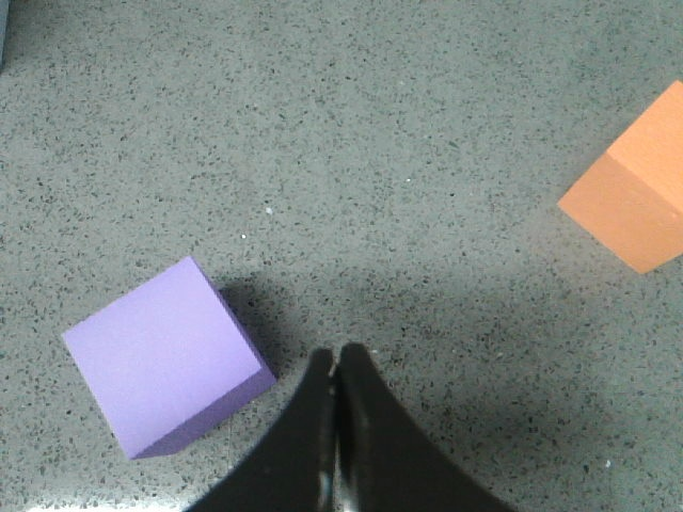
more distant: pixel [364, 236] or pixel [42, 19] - Pixel [42, 19]
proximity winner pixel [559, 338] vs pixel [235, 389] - Pixel [235, 389]
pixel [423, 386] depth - 0.27m
